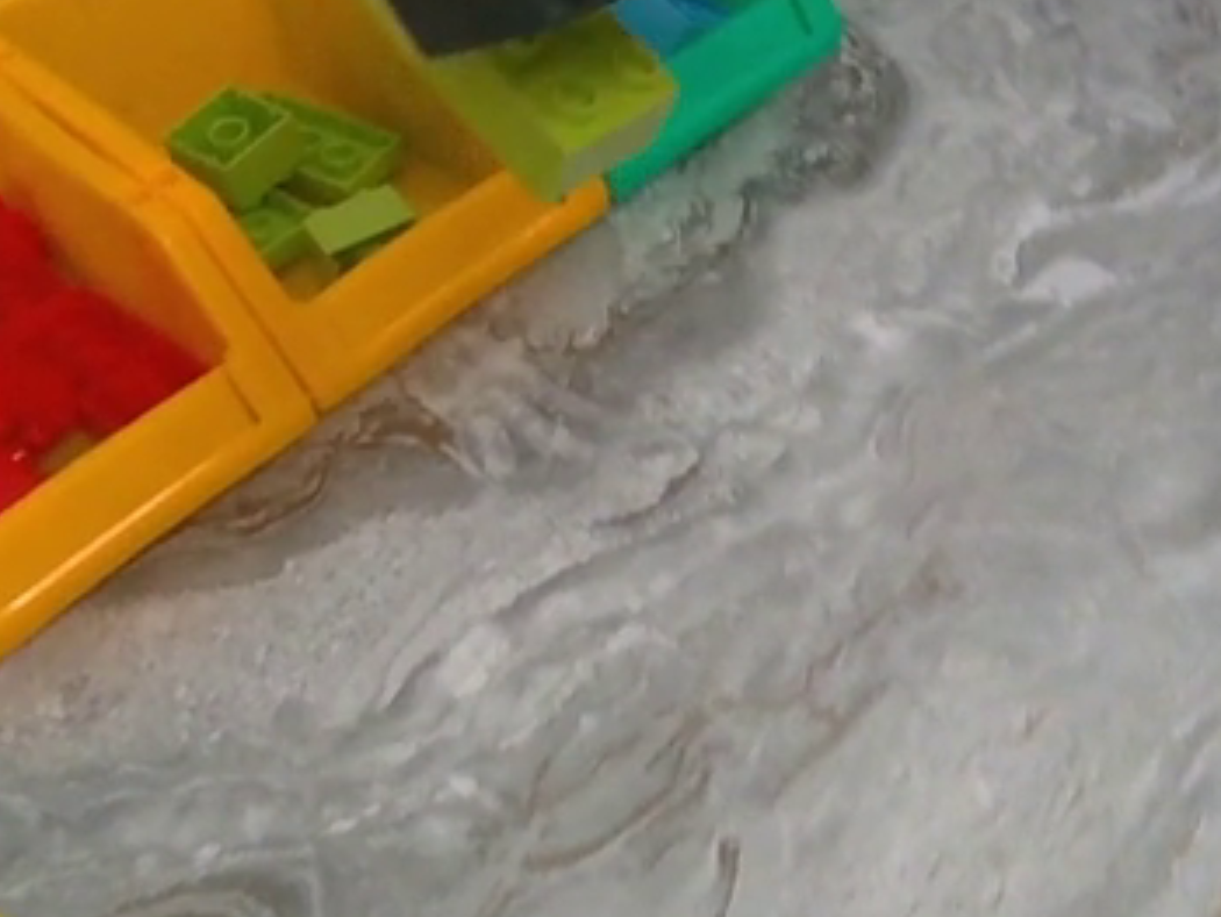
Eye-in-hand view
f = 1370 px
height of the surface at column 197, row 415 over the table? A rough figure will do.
It's 4 cm up.
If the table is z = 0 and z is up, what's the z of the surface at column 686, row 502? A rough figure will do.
It's 0 cm up.
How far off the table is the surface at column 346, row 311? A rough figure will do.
It's 4 cm up.
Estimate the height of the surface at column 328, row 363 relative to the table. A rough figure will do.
Its height is 4 cm.
